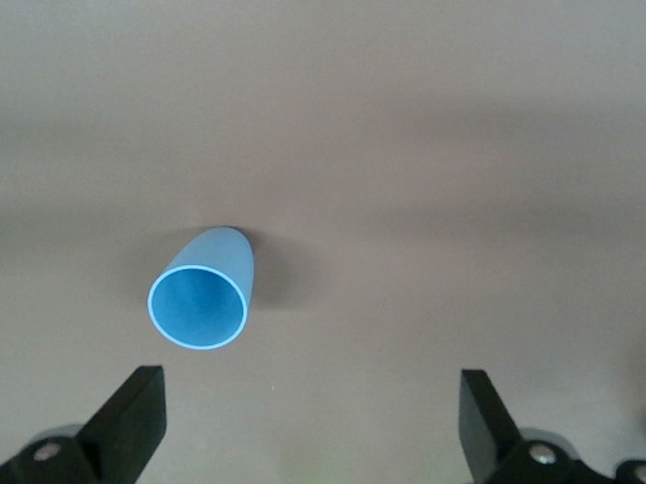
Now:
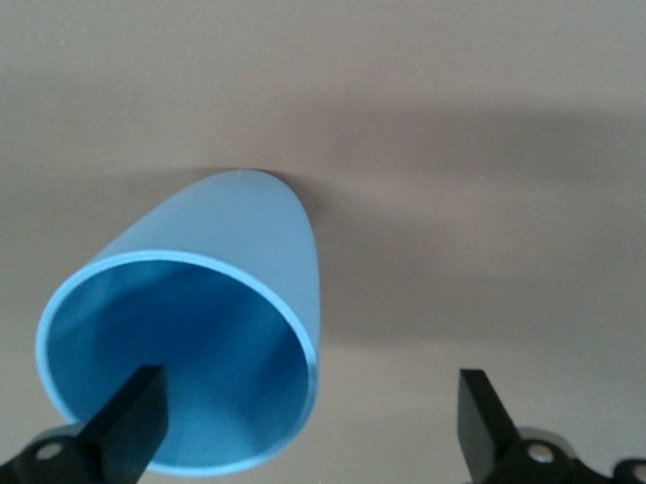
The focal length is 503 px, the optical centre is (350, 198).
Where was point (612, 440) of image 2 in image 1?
[426, 352]
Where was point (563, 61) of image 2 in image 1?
[359, 171]
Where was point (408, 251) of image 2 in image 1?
[302, 260]
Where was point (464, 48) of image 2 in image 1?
[313, 169]
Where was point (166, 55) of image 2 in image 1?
[182, 179]
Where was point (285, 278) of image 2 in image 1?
[233, 273]
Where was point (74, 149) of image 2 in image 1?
[141, 222]
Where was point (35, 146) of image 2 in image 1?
[123, 222]
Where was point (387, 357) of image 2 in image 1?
[300, 314]
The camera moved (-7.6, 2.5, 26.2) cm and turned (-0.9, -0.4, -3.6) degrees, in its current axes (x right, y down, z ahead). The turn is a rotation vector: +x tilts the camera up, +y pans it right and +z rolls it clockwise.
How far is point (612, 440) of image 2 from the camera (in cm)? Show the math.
Same point in image 1: (426, 352)
Lens distortion: small
Without the rotation = (426, 352) rotated by (0.9, 0.4, 3.6) degrees = (420, 348)
Parallax in x = 420 - 612 = -192 px
Pixels from centre = 420 - 350 = 70 px
Depth = (focal length * move right - pixels from centre * move ahead) / parallax = (503 * (-7.6) - 70 * 26.2) / (-192) = (-3822.8 - 1834) / (-192) = -5656.8 / (-192) = 29.5 cm
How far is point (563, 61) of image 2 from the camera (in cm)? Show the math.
Same point in image 1: (359, 171)
Lens distortion: small
Without the rotation = (359, 171) rotated by (0.9, 0.4, 3.6) degrees = (364, 164)
Parallax in x = 364 - 563 = -199 px
Pixels from centre = 364 - 350 = 14 px
Depth = (focal length * move right - pixels from centre * move ahead) / parallax = (503 * (-7.6) - 14 * 26.2) / (-199) = (-3822.8 - 366.8) / (-199) = -4189.6 / (-199) = 21.1 cm
